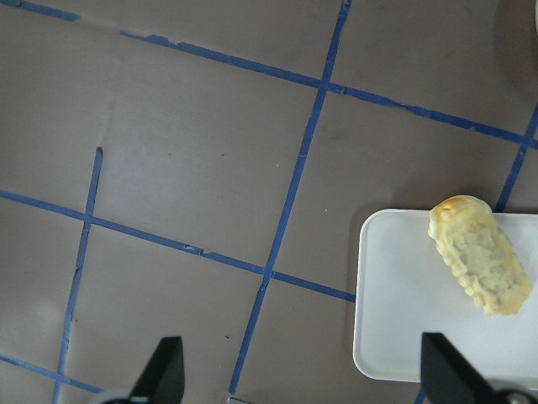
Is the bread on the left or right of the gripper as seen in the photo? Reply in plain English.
For the bread, it's right.
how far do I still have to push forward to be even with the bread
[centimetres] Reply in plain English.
It's 25.4 centimeters.
